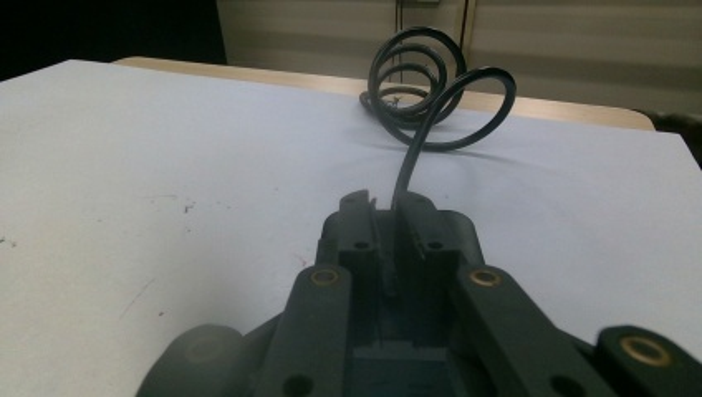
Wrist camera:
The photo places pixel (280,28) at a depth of 59.9 inches.
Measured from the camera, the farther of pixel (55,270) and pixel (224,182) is pixel (224,182).
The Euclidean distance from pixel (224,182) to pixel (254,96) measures 6.7 inches.
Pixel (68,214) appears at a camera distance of 10.0 inches.
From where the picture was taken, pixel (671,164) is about 10.4 inches away.
